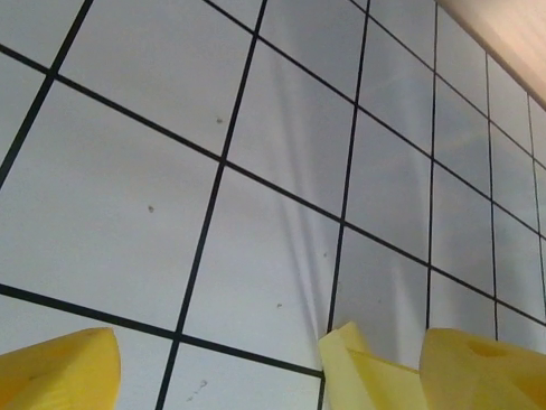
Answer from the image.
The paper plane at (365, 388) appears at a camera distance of 10 inches.
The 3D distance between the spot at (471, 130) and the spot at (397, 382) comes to 11 inches.
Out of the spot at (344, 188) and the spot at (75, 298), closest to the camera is the spot at (75, 298).
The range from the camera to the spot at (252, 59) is 11 inches.
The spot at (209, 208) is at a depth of 10 inches.
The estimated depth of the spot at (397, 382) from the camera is 11 inches.
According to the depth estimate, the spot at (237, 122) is 11 inches from the camera.
